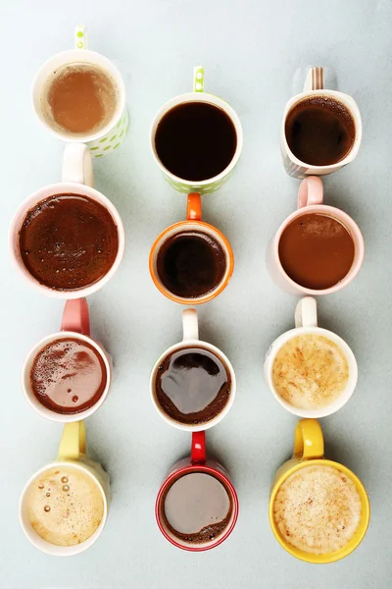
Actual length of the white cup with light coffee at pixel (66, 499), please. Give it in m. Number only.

0.128

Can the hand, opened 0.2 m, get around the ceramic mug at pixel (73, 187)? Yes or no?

yes

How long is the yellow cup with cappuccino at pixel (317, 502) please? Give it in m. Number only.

0.136

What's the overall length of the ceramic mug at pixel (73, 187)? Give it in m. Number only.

0.134

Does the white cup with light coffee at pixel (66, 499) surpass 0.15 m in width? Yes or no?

no

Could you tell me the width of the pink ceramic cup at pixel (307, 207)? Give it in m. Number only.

0.080

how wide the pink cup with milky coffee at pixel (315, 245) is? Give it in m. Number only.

0.085

